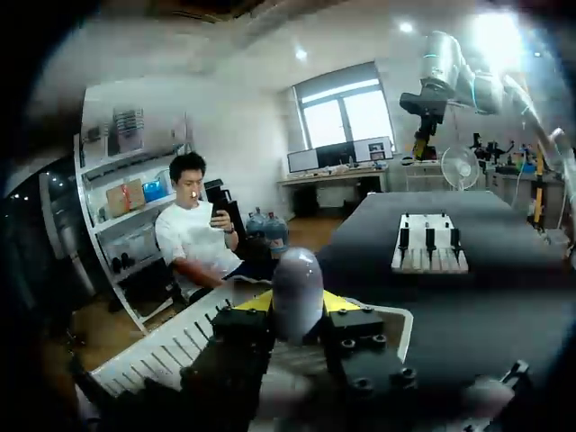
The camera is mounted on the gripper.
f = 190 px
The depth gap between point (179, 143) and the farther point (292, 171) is 6.0 feet.
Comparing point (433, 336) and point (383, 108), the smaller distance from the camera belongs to point (433, 336).
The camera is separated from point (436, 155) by 6.9 feet.
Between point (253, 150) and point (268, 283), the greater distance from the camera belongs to point (253, 150).
